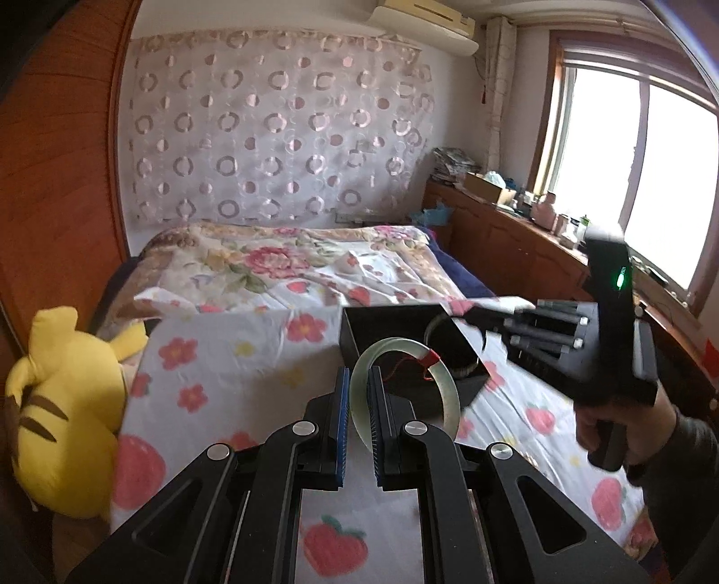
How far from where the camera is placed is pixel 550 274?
1225mm

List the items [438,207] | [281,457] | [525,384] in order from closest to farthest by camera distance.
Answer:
[281,457] < [525,384] < [438,207]

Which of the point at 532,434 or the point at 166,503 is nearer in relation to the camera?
the point at 166,503

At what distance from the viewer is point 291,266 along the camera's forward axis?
1032 millimetres

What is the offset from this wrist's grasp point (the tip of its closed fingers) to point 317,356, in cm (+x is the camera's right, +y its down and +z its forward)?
(-4.8, 2.5, 18.9)

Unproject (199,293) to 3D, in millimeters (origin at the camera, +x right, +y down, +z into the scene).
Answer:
(-509, -39, 781)

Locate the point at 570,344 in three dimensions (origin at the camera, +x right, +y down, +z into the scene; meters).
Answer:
(0.145, 0.027, 0.147)

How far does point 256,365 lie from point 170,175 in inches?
75.67

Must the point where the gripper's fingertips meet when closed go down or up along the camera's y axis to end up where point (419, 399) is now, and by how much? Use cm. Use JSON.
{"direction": "down", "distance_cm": 4.7}

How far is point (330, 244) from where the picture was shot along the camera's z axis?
48.76 inches

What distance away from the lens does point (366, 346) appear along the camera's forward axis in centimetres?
33.2

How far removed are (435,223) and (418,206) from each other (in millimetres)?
471

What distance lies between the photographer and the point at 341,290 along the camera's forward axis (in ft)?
2.947

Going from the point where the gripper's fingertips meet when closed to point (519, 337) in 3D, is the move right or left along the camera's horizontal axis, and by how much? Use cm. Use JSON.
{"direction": "right", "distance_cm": 11.8}

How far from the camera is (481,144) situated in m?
1.827

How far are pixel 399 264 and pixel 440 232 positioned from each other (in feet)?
2.997

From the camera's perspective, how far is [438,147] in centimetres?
197.5

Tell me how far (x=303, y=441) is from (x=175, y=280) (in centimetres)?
93.5

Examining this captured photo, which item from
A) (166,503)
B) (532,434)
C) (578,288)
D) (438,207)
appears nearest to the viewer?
(166,503)

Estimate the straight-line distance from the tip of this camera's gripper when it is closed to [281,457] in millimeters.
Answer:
68

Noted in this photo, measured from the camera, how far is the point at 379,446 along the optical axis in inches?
2.92

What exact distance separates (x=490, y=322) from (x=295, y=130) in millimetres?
1918

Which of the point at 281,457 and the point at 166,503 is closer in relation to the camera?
the point at 166,503

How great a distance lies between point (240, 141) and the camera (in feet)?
4.933

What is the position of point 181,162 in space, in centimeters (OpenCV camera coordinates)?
(-121.6, -98.4, 142.0)

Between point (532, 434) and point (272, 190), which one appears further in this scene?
point (272, 190)

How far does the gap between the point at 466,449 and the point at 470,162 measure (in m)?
2.360
